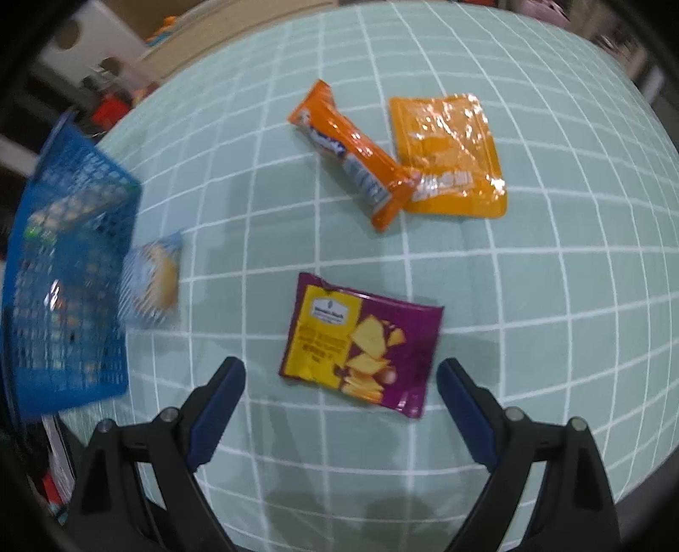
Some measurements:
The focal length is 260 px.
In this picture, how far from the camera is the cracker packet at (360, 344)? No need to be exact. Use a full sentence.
The range from the camera to the cracker packet at (360, 344) is 12 centimetres.
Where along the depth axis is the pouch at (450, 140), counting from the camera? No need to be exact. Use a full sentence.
Relative to the camera, the pouch at (450, 140) sits at a depth of 12 centimetres.
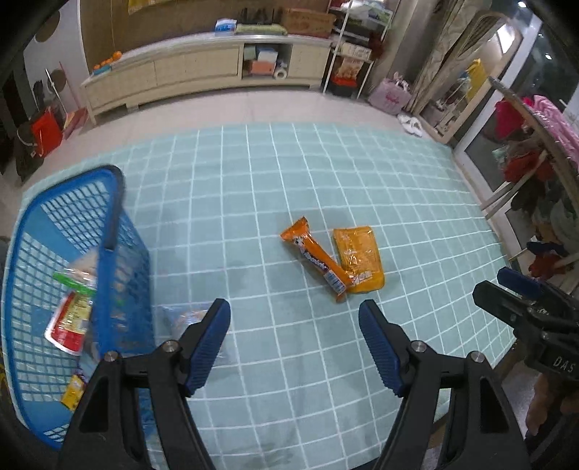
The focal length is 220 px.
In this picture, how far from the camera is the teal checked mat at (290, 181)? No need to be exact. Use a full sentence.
The range from the camera to the teal checked mat at (290, 181) is 34 centimetres.
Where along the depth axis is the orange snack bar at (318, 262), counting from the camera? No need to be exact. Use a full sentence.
Relative to the camera, the orange snack bar at (318, 262) sits at a depth of 26 centimetres.
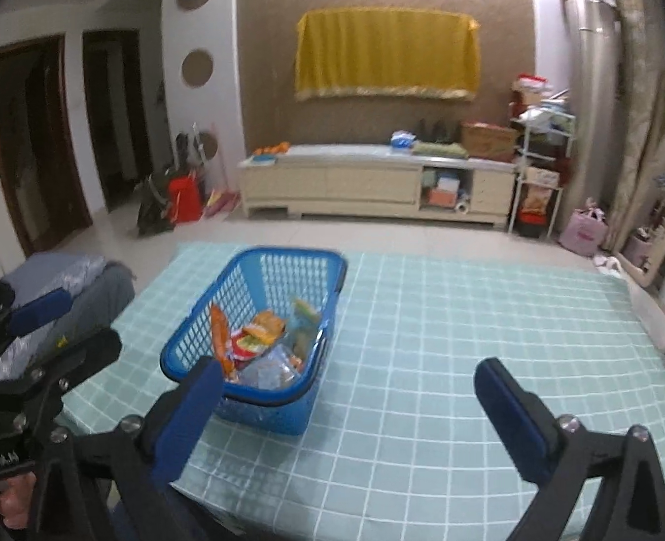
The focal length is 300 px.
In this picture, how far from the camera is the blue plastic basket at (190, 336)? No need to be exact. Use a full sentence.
The range from the camera to the blue plastic basket at (190, 336) is 33 centimetres.
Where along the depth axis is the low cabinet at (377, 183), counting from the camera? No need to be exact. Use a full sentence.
Relative to the camera, the low cabinet at (377, 183) sits at a depth of 168 centimetres.
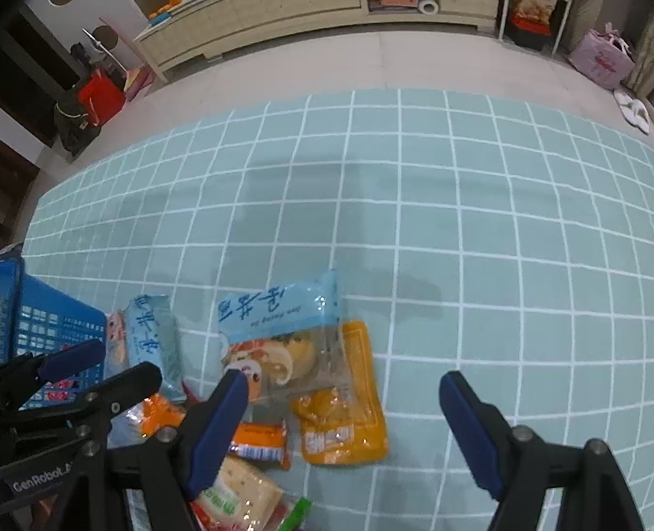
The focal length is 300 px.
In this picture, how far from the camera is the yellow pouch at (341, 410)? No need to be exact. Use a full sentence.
The range from the camera to the yellow pouch at (341, 410) is 16 centimetres.
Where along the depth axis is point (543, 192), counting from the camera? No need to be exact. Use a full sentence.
Relative to the camera, point (543, 192) sits at a depth of 19 centimetres.
